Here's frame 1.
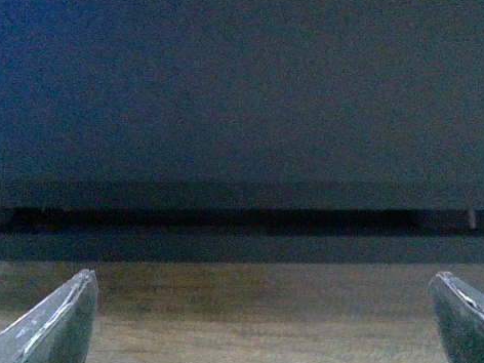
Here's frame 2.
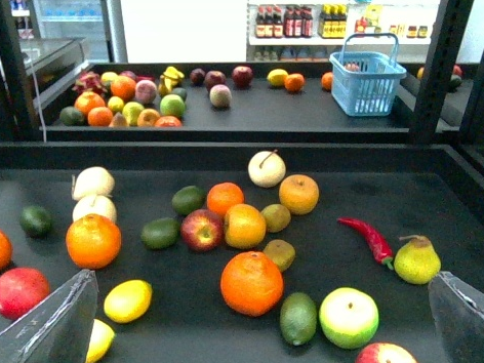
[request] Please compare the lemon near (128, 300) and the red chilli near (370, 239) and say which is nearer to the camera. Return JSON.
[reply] {"result": "lemon"}
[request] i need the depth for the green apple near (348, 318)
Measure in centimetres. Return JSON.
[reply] {"result_cm": 58.0}
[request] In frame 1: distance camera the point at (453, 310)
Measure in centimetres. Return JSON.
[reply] {"result_cm": 9.2}
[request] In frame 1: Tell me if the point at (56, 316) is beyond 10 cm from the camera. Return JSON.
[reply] {"result": false}
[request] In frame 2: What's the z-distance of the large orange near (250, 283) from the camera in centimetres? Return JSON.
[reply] {"result_cm": 61.2}
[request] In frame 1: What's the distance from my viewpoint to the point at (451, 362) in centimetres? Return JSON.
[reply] {"result_cm": 9.4}
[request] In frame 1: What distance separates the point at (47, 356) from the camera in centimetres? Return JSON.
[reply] {"result_cm": 7.4}
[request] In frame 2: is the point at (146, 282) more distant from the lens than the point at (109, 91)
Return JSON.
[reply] {"result": false}
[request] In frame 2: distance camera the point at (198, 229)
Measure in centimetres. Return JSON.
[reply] {"result_cm": 74.9}
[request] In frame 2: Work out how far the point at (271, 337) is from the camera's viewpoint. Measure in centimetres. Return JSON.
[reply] {"result_cm": 60.6}
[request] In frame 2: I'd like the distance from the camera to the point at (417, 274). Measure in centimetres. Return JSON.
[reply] {"result_cm": 69.5}
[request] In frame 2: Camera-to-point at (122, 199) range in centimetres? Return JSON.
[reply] {"result_cm": 94.0}
